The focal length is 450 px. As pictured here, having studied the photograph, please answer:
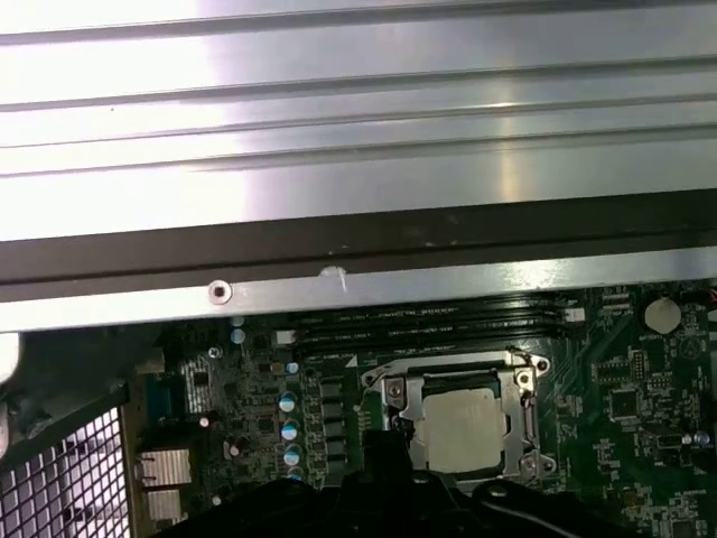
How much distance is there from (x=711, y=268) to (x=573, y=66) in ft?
0.70

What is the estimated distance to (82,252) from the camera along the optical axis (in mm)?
88

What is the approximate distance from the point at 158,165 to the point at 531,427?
0.26 meters

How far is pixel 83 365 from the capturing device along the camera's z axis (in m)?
0.14

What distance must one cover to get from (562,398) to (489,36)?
0.21 m

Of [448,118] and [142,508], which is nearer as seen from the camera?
[142,508]

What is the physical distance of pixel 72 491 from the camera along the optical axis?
0.831 ft

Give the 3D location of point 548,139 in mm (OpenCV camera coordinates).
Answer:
(113, -80, 260)

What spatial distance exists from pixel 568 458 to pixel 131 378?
0.23 metres

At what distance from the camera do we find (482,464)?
0.774 feet

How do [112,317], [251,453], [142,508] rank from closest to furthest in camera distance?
[112,317]
[142,508]
[251,453]

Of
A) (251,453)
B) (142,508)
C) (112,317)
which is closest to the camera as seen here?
(112,317)

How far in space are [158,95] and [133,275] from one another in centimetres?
20.3

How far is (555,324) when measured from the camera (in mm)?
238

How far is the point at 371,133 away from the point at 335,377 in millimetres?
139

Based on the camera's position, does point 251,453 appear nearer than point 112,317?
No

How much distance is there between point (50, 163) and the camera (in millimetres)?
250

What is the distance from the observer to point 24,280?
88 millimetres

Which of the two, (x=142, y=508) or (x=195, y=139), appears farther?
(x=195, y=139)

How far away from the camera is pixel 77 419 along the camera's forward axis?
167 mm

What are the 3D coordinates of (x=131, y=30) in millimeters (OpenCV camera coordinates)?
(-128, -139, 249)

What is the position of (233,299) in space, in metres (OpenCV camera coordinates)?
(-0.025, 0.005, 0.090)

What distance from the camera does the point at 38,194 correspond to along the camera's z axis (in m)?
0.25
